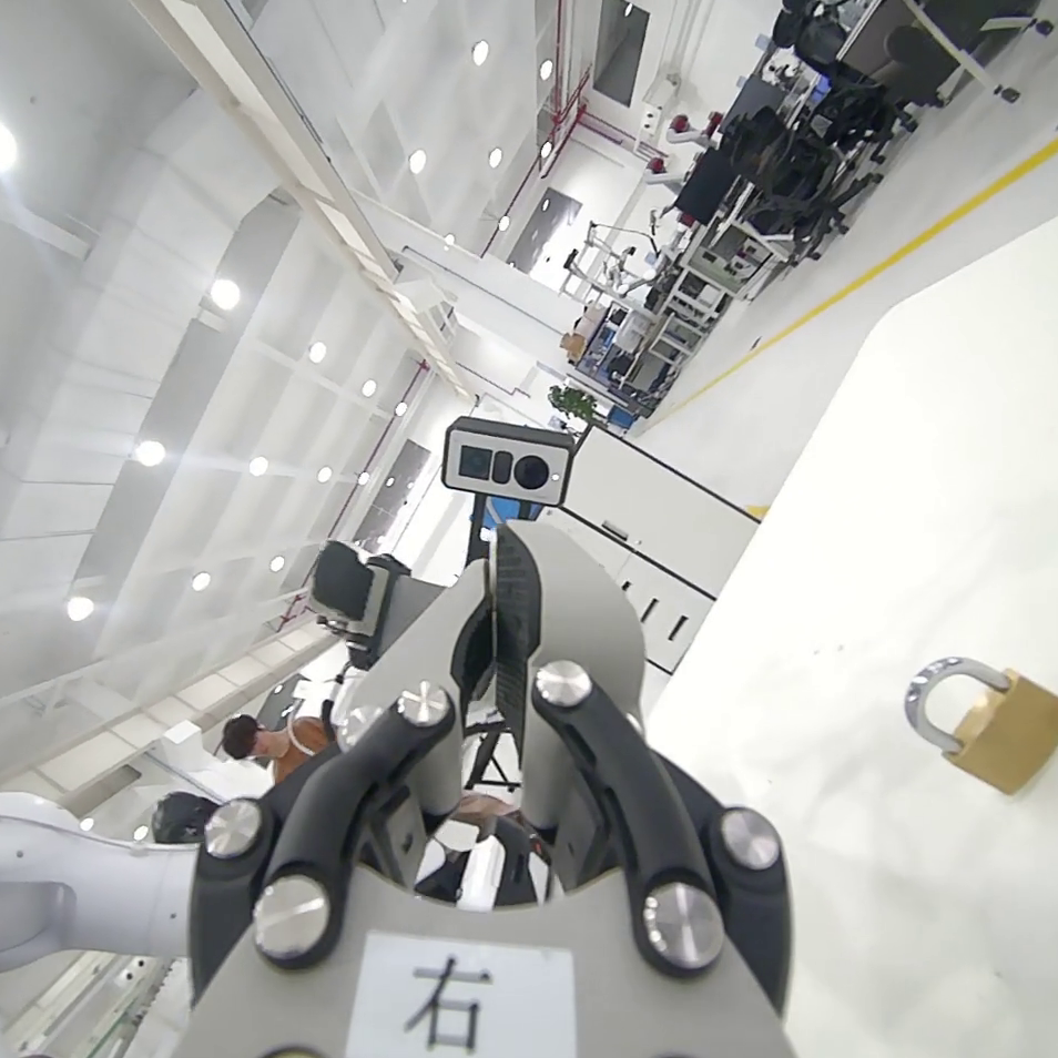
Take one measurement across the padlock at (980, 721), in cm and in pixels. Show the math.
Real size ≈ 4.4 cm
Endpoints: (957, 765), (1009, 670)
Size in pixels = √((1009 - 957)² + (765 - 670)²) = 108 px
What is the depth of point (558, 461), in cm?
25.7
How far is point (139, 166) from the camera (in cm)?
261.3
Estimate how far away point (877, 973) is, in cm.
21.1
